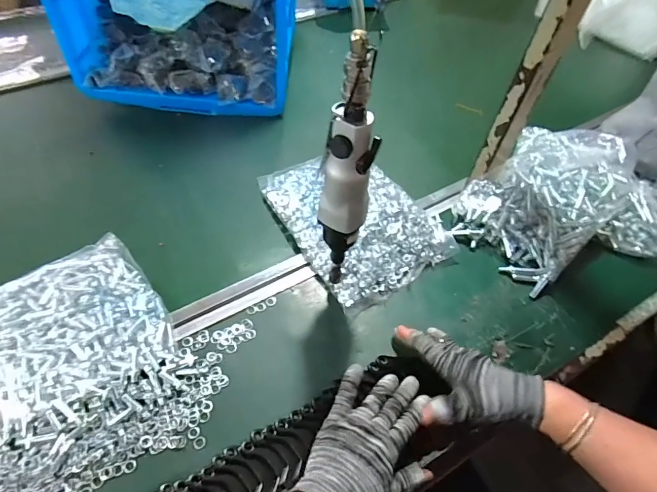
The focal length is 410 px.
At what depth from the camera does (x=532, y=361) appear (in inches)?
20.47

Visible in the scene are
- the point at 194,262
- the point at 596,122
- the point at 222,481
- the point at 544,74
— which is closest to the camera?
the point at 222,481

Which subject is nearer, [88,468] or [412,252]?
[88,468]

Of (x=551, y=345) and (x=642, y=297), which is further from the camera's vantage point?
(x=642, y=297)

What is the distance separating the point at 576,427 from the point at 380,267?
281 millimetres

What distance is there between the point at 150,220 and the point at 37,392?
0.885ft

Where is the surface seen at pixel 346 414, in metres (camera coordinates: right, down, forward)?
(0.019, 0.177, 0.427)

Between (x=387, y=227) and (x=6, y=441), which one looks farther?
(x=387, y=227)

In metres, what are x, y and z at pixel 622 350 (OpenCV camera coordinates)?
(0.832, 0.296, 1.153)

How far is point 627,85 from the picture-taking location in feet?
3.298

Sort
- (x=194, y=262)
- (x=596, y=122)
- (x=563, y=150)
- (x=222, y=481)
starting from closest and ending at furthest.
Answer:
1. (x=222, y=481)
2. (x=194, y=262)
3. (x=563, y=150)
4. (x=596, y=122)

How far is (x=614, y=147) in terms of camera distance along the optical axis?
62.3 cm

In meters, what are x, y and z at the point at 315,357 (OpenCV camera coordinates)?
(-0.016, 0.137, 0.501)

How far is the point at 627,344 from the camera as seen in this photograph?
1139 mm

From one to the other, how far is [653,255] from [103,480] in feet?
2.534

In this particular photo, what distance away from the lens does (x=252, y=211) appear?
2.104 feet

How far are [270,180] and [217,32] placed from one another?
335 millimetres

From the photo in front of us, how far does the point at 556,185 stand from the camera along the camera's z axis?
0.612 m

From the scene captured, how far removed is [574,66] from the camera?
1.002 m

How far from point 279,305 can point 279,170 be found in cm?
24.9

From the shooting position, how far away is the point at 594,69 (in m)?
1.014

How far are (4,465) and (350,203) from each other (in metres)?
0.444

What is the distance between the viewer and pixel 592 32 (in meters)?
1.038
